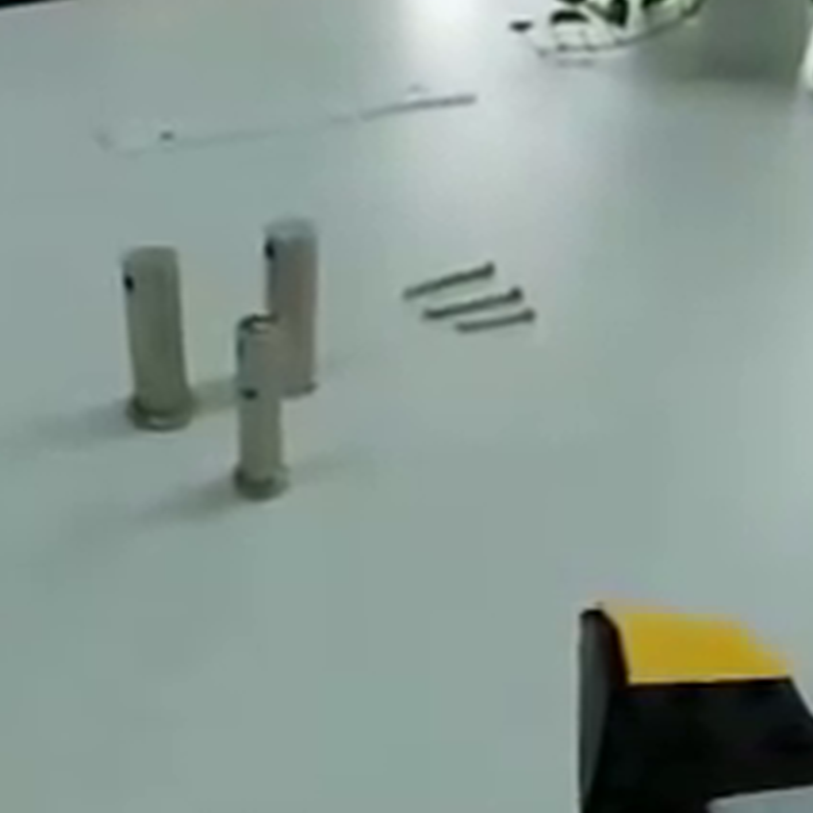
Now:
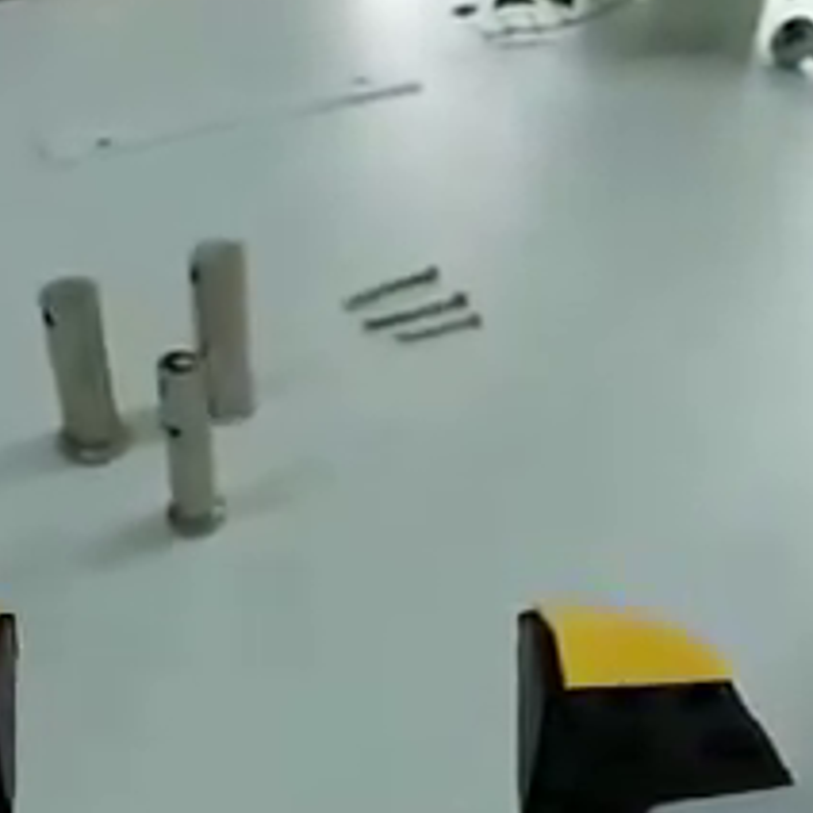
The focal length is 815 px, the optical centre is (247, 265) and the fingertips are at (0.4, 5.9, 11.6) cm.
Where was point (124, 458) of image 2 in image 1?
[192, 425]
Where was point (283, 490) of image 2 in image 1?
[344, 465]
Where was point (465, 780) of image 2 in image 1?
[518, 772]
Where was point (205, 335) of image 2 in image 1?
[277, 309]
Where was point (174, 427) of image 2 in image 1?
[250, 390]
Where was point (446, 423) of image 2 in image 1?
[501, 411]
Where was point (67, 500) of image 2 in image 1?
[131, 465]
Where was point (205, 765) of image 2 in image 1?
[260, 725]
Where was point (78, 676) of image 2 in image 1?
[131, 636]
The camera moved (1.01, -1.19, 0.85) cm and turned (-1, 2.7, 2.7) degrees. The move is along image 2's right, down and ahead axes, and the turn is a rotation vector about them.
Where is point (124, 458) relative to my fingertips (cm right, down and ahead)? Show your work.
Same point in image 1: (192, 425)
Lens distortion: too large to triangulate
Depth by eye ≈ 27.8 cm
Right of the camera ≈ -4.3 cm
Down from the camera ≈ 6.8 cm
From the fingertips = (right, down, depth) - fingertips = (-4.3, 6.8, 27.8) - (0.4, 5.9, 11.6) = (-4.7, 0.9, 16.2) cm
Between the fingers? no
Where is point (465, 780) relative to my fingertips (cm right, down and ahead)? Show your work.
Same point in image 1: (518, 772)
Lens distortion: too large to triangulate
Depth by eye ≈ 16.8 cm
Right of the camera ≈ 5.4 cm
Down from the camera ≈ 12.8 cm
From the fingertips = (right, down, depth) - fingertips = (5.4, 12.8, 16.8) - (0.4, 5.9, 11.6) = (5.0, 6.9, 5.2) cm
Between the fingers? no
